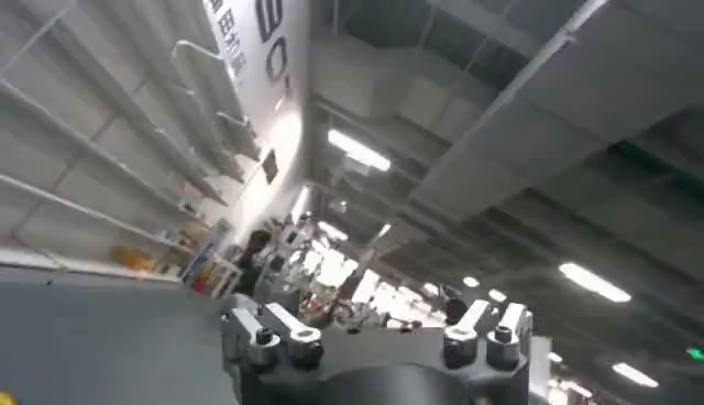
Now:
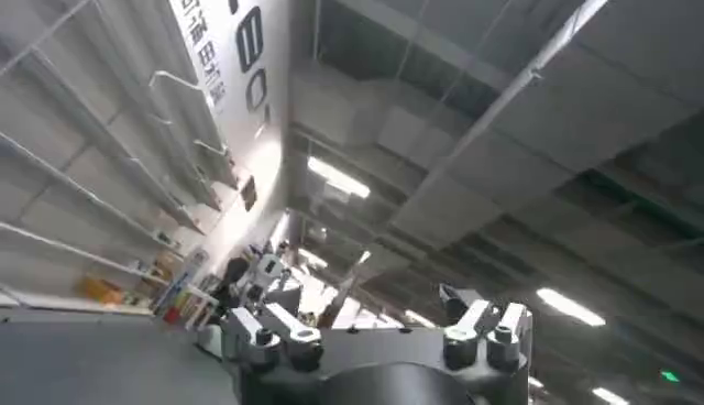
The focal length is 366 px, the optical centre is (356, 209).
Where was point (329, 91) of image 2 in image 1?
[350, 61]
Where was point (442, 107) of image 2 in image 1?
[467, 75]
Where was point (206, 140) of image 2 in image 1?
[227, 111]
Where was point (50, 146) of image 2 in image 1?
[80, 117]
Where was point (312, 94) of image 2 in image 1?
[333, 64]
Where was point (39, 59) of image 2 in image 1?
[65, 29]
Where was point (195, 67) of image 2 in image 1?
[215, 36]
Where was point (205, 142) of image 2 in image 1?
[226, 113]
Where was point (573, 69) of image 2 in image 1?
[610, 31]
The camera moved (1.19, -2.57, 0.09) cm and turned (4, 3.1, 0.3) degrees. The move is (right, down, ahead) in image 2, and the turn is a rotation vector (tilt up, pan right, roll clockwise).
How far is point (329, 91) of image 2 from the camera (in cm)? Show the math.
Match in image 1: (350, 61)
Lens distortion: small
Corrected for the turn = (350, 61) rotated by (-4, -3.1, -0.3) degrees = (330, 90)
Shift in x = 330 - 329 = 1 px, too small to triangulate
Estimated depth ≈ 459.3 cm
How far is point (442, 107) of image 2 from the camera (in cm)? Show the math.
Match in image 1: (467, 75)
Lens distortion: small
Corrected for the turn = (467, 75) rotated by (-4, -3.1, -0.3) degrees = (443, 105)
Shift in y = 105 - 107 = -2 px, too small to triangulate
Estimated depth ≈ 411.9 cm
